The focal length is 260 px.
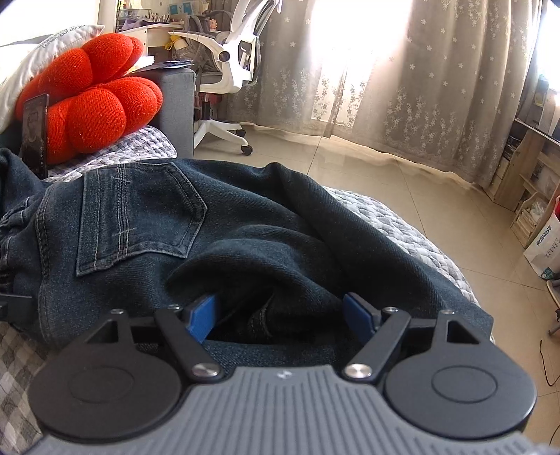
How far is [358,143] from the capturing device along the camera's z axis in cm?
167.1

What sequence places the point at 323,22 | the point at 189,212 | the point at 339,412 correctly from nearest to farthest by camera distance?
the point at 339,412 → the point at 189,212 → the point at 323,22

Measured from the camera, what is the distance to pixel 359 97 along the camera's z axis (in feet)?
4.887

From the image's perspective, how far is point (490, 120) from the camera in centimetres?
131.4

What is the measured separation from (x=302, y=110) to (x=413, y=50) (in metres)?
0.880

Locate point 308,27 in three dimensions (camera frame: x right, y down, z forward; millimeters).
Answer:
(168, -1308, 1279)

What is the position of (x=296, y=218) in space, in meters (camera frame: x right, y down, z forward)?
(0.012, -0.012, 0.221)

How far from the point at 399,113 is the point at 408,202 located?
0.685 m

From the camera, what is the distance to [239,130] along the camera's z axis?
5.302ft

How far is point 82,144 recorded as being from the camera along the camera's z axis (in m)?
0.345

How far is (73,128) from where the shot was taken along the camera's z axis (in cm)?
32.3

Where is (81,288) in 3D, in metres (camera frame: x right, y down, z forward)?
(-0.118, 0.033, 0.117)

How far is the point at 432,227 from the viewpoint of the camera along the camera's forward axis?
42.64 inches

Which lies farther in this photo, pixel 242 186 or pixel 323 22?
pixel 323 22

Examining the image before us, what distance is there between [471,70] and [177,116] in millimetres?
1831

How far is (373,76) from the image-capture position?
138.1 cm

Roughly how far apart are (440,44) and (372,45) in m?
0.477

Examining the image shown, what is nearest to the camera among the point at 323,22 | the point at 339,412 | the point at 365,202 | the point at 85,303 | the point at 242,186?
the point at 339,412

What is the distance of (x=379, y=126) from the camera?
1.559m

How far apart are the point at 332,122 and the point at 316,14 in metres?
0.779

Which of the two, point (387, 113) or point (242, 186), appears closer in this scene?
point (242, 186)

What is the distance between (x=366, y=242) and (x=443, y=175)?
1996 millimetres

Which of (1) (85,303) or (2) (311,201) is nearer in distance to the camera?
(1) (85,303)
